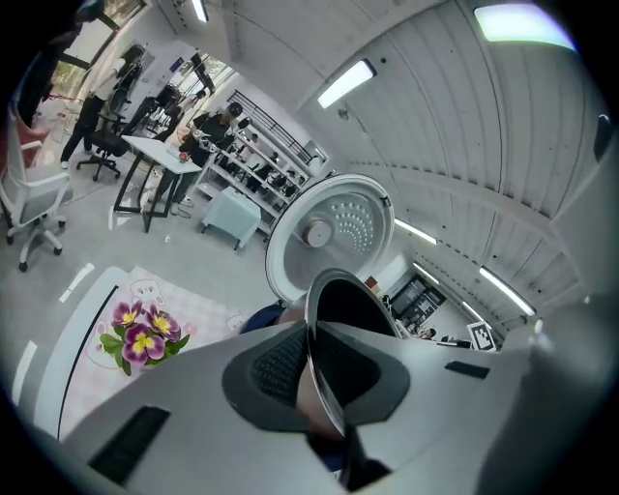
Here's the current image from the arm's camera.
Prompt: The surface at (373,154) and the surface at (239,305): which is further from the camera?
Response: the surface at (373,154)

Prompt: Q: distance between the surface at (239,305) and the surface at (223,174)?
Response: 2.72 m

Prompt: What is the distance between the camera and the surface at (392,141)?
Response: 1.82 m

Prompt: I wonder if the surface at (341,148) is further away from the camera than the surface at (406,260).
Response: nope

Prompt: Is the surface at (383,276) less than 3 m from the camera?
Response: nope

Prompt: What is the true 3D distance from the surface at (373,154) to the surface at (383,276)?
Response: 3.79 m

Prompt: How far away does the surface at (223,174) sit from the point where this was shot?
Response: 2.63 m

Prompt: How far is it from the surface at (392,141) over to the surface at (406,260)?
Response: 4.05 m

